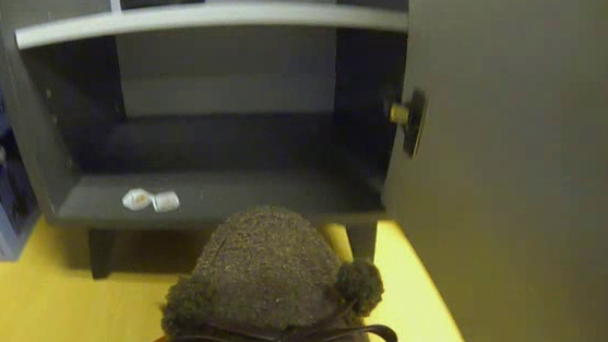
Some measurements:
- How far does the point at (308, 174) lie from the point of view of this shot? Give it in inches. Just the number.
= 15.1
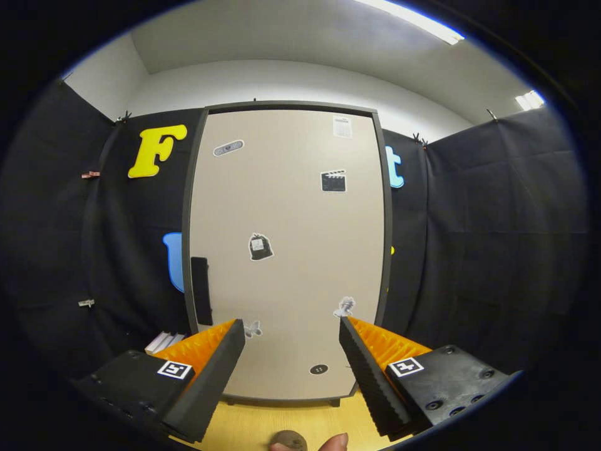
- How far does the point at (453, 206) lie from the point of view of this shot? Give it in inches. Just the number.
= 31.4
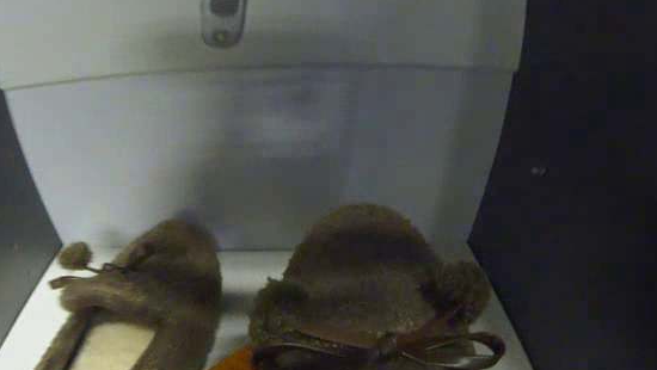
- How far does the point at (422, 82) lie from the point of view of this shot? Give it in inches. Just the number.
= 8.8
